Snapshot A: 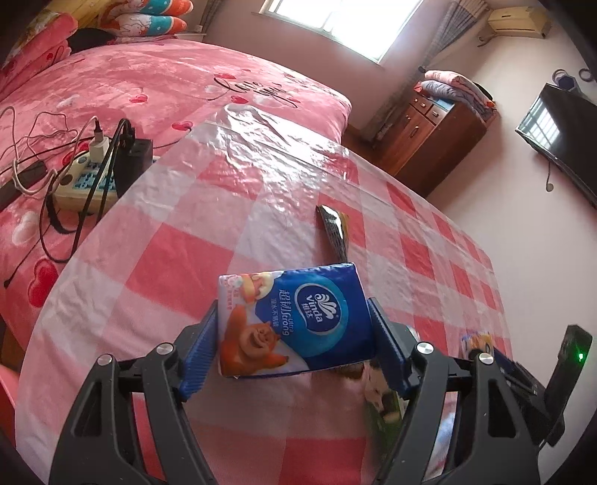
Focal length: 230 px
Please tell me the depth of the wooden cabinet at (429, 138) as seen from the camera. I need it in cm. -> 117
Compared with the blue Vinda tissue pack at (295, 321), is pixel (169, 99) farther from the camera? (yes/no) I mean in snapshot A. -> yes
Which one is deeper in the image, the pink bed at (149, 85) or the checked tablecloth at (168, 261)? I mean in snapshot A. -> pink bed
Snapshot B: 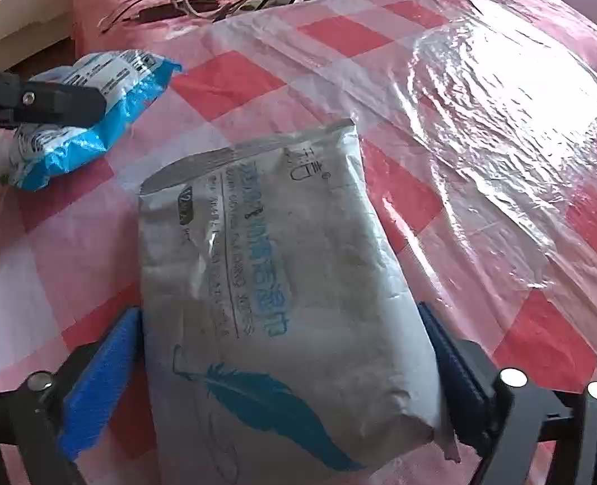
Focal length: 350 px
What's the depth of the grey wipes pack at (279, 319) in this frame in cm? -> 9
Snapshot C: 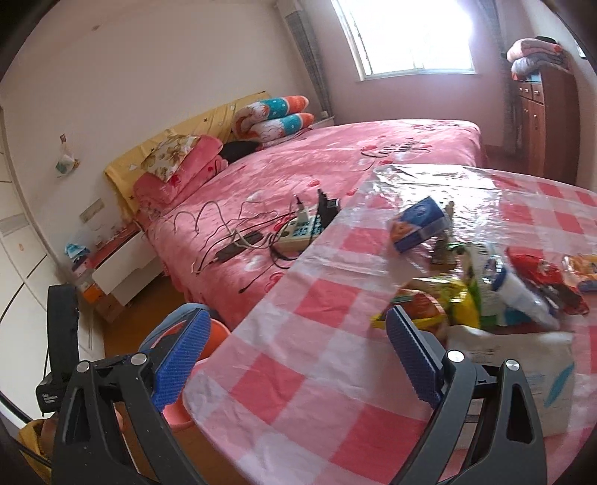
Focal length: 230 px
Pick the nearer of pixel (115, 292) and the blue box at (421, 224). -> blue box at (421, 224)
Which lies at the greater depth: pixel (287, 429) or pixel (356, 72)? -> pixel (356, 72)
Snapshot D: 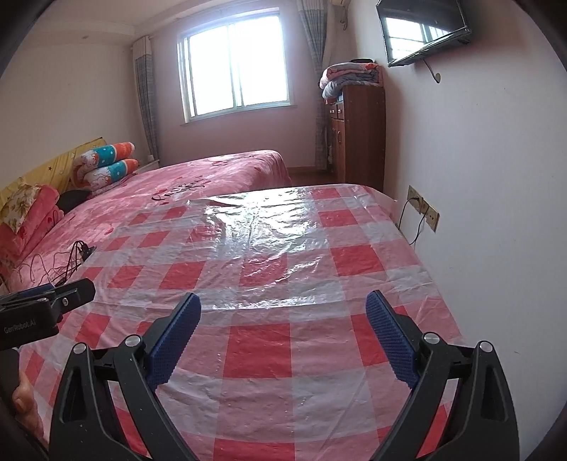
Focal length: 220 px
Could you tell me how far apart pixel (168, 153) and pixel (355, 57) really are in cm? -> 264
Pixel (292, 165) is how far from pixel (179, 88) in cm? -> 187
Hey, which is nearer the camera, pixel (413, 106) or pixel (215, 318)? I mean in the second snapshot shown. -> pixel (215, 318)
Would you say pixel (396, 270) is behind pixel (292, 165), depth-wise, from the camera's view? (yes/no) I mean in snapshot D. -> no
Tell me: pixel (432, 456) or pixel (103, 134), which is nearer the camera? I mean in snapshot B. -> pixel (432, 456)
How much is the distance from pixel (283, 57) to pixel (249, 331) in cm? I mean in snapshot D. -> 277
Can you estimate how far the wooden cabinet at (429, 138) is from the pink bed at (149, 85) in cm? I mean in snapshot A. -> 148
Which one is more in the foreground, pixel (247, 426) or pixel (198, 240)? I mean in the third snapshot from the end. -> pixel (247, 426)
